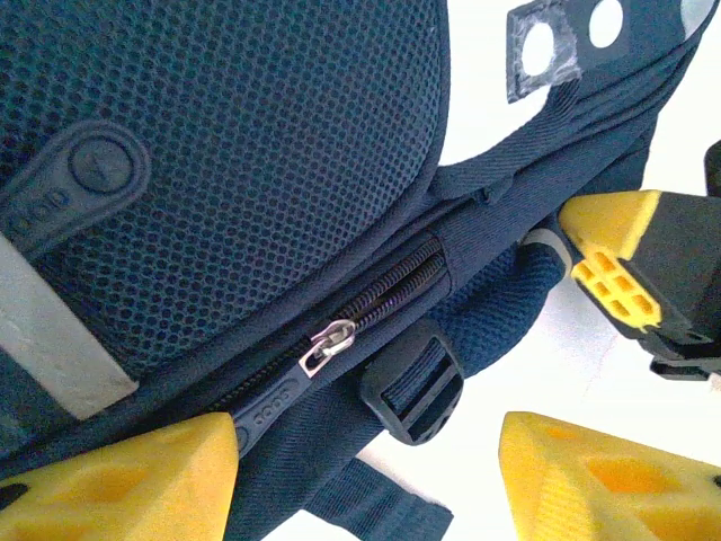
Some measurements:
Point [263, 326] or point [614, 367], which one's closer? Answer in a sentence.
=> Looking at point [614, 367] and point [263, 326], the camera sits closer to point [263, 326].
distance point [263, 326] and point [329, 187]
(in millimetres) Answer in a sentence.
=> Point [329, 187] lies at a distance from point [263, 326] of about 33 mm.
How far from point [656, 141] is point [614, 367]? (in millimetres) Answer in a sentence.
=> The real-world distance between point [614, 367] and point [656, 141] is approximately 162 mm.
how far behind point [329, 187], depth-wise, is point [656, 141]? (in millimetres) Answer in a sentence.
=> The range offset of point [656, 141] beyond point [329, 187] is 209 mm.
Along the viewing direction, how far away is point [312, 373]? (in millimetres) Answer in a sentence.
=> Judging by eye, point [312, 373] is 106 mm from the camera.
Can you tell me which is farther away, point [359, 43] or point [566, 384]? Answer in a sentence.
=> Between point [359, 43] and point [566, 384], the more distant from the lens is point [566, 384].
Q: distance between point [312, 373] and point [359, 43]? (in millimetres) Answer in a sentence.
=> Between point [312, 373] and point [359, 43], the distance is 74 mm.
